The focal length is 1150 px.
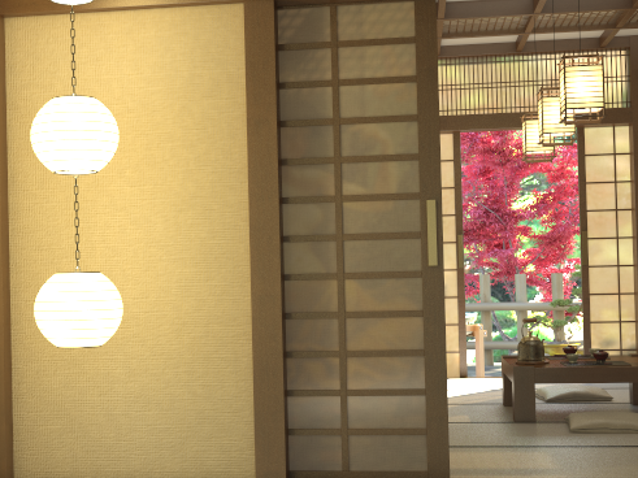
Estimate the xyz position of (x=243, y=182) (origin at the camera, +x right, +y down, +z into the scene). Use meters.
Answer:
(-0.35, -0.26, 5.29)

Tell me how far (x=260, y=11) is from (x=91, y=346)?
1.75 meters

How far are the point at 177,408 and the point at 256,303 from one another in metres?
0.62

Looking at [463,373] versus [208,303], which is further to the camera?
[463,373]

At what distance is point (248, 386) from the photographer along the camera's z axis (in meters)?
5.27

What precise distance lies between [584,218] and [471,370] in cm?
260

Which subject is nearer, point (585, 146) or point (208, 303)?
point (208, 303)

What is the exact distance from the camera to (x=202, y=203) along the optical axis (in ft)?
17.4

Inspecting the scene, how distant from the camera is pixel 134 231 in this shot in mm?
5333

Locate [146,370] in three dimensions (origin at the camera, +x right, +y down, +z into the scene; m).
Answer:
(-0.80, 0.61, 5.31)

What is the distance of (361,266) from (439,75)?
18.2ft

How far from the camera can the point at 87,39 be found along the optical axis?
538 centimetres

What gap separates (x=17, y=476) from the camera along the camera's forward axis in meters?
5.34

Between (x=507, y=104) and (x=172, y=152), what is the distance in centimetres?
577

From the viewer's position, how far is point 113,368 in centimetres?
532

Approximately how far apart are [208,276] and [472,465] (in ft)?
5.36

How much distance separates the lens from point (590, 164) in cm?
1057

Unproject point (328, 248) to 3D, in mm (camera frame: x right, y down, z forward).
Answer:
(40, 46, 5387)

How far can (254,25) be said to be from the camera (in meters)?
5.26

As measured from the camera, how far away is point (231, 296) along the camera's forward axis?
5.29m

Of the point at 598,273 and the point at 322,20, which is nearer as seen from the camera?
the point at 322,20
